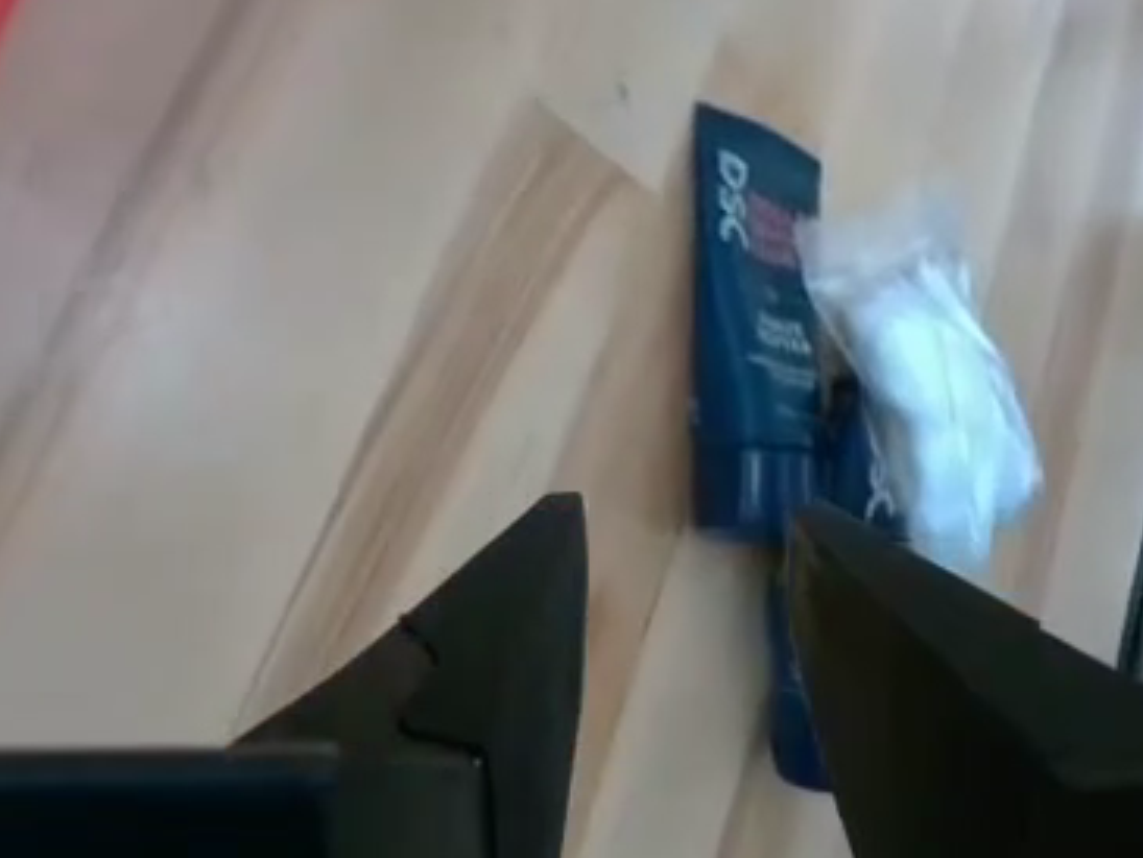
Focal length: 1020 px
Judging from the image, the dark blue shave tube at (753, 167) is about 10 cm long.
